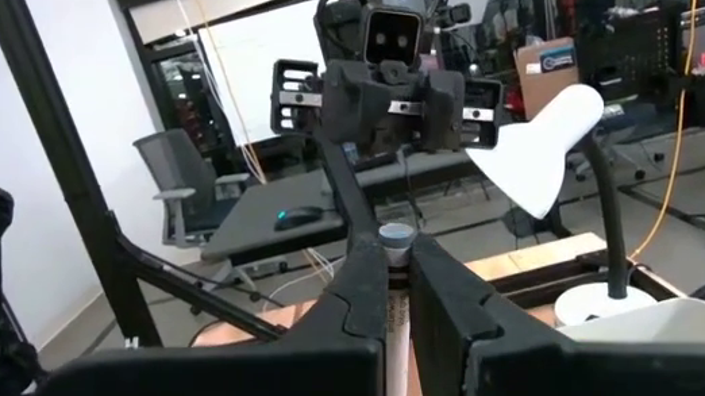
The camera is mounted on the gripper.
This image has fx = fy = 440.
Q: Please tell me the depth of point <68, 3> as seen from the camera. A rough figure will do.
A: I'd say 291 cm.
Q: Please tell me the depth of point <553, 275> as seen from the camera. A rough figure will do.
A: I'd say 70 cm.
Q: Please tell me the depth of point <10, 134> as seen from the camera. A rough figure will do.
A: I'd say 259 cm.
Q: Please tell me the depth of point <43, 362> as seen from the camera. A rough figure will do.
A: I'd say 269 cm.
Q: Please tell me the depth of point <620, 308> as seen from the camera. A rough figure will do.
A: I'd say 56 cm.
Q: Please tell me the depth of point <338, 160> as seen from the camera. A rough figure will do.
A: I'd say 68 cm.
